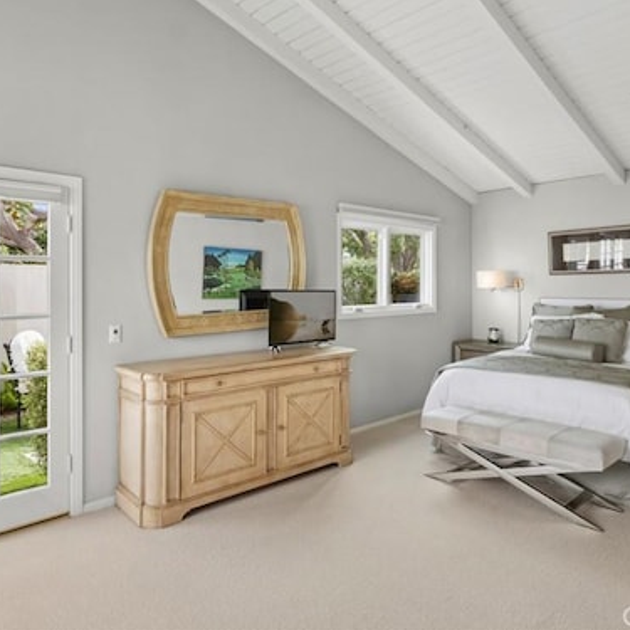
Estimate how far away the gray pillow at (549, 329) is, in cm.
468.6
